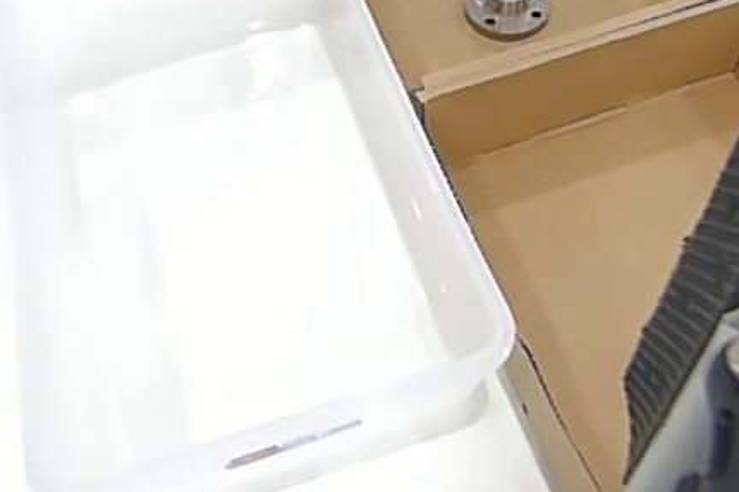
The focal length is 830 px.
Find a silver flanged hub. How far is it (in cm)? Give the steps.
Location: (509, 0)
Edges: (466, 3), (550, 3)
Span in pixels = 550 - 466 = 84 px
True span ~ 5.4 cm
Distance = focal length * true span / span in pixels = 830 * 5.4 / 84 = 53.4 cm
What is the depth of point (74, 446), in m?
0.388
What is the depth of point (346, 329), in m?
0.434
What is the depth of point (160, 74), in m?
0.544
